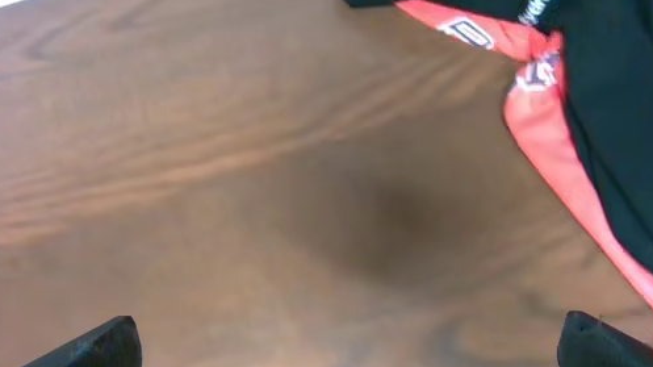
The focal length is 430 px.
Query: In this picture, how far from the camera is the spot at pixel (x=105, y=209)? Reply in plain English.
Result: Its depth is about 39.1 centimetres.
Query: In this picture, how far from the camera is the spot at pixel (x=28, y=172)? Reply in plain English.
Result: Its depth is about 42.4 centimetres.
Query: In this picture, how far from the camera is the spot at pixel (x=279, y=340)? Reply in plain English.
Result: Its depth is about 31.4 centimetres.
